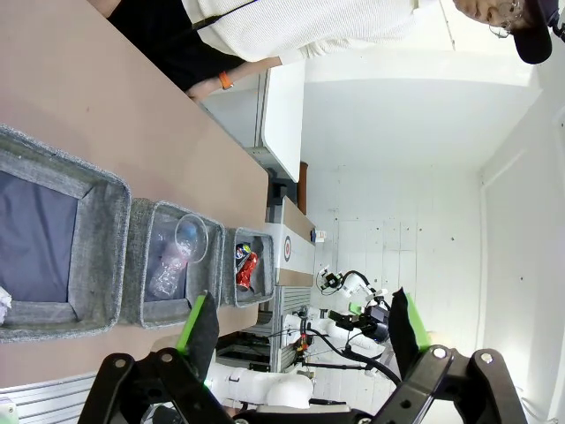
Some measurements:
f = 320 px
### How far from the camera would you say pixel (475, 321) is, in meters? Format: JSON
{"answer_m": 2.990}

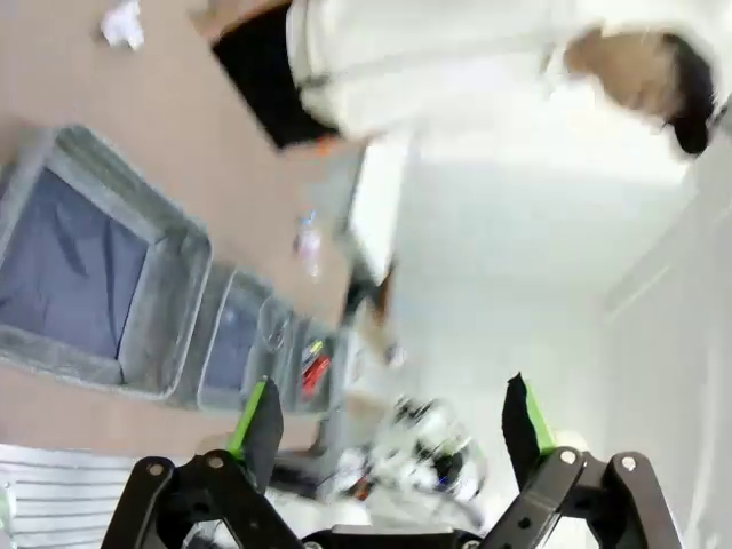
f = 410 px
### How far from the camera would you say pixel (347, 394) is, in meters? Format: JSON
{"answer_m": 2.052}

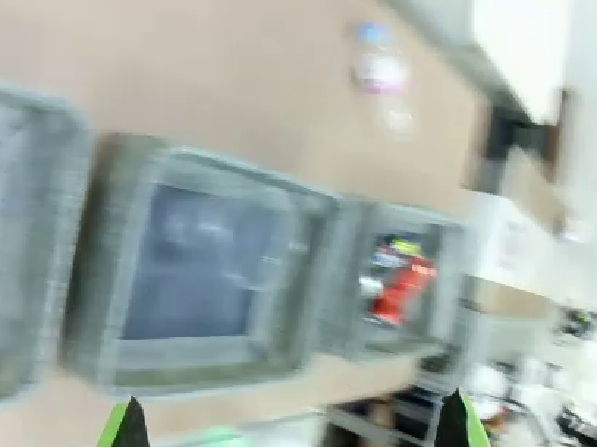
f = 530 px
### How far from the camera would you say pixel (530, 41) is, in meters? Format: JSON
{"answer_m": 1.239}

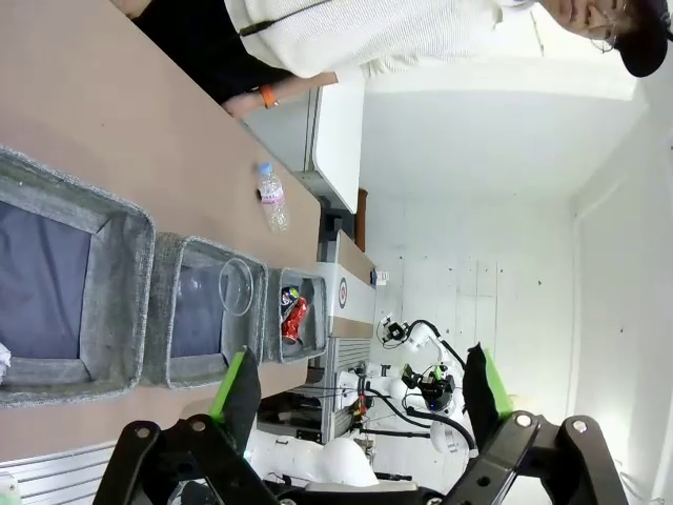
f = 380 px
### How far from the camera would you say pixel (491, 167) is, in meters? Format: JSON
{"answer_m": 2.926}

